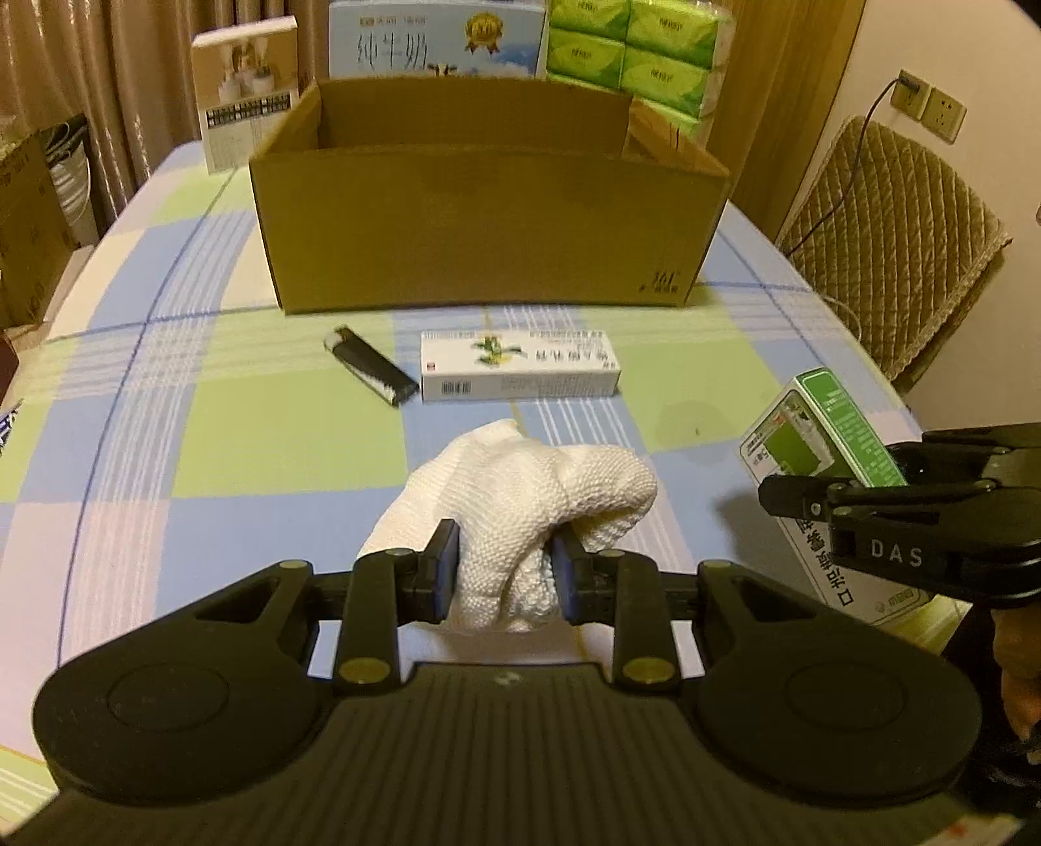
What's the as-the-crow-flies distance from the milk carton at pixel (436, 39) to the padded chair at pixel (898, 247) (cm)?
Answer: 83.4 cm
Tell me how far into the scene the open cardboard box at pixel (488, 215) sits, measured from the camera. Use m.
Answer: 0.304 m
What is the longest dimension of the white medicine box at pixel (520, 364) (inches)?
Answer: 4.9 in
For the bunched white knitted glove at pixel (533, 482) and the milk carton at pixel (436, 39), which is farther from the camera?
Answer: the milk carton
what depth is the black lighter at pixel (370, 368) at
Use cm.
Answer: 30.7 cm
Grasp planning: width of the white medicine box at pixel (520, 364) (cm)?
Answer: 4.5 cm
